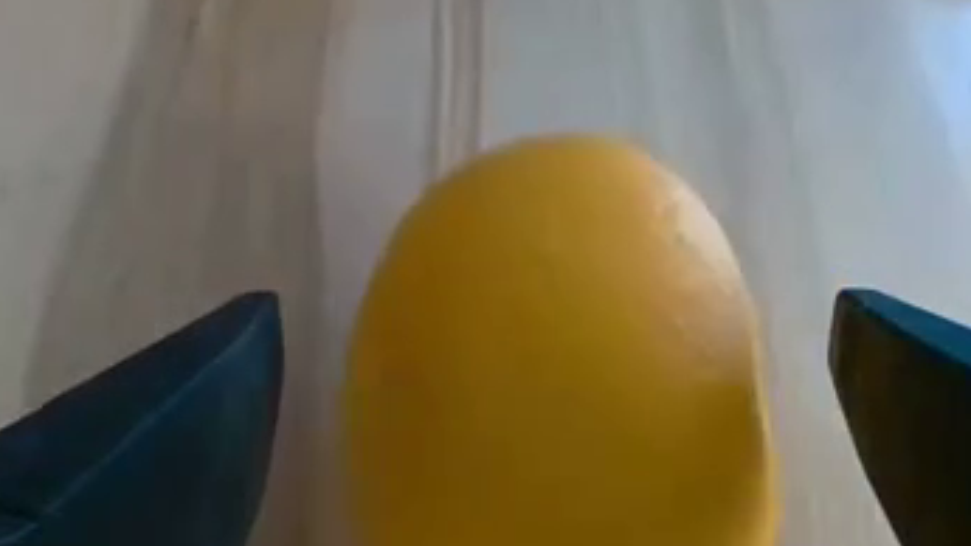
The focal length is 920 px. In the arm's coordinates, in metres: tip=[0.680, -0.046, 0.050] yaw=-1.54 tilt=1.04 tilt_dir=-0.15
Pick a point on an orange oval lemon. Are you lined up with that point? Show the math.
Orange oval lemon: pixel (561, 381)
Going straight down, the gripper lands at: (579, 331)
Gap right in the image ≈ -0.004 m
Gap up in the image ≈ -0.009 m
Image right, in the arm's axes = (cos(yaw), sin(yaw)) = (cos(-1.54), sin(-1.54)) = (0.031, -1.000)
Image up, in the arm's axes = (-sin(yaw), cos(yaw)) = (1.000, 0.031)
Move = gap right × image right + gap up × image up = -0.004 × (0.031, -1.000) + (-0.009) × (1.000, 0.031) = (-0.009, 0.004) m
Target = tip + move = (0.680, -0.046) + (-0.009, 0.004) = (0.671, -0.042) m
Length of the move = √((-0.009)² + 0.004²) = 0.010 m
Lined up (within 0.02 m)? 0.010 < 0.02, so yes
